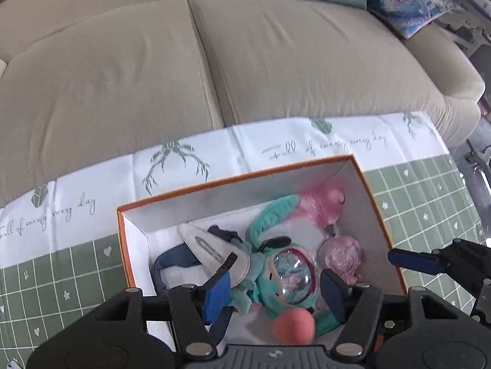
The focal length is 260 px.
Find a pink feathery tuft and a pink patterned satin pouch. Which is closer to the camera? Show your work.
Pink feathery tuft: pixel (320, 199), depth ≈ 38.3 cm
Pink patterned satin pouch: pixel (339, 258), depth ≈ 32.9 cm
Comparison: 32.9 < 38.3
Closer: pink patterned satin pouch
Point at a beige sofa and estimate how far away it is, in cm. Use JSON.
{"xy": [137, 71], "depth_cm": 41.5}
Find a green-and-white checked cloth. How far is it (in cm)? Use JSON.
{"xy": [62, 280], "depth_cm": 28.0}
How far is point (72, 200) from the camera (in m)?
0.320
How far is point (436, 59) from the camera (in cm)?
66.0
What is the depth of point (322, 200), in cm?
38.3
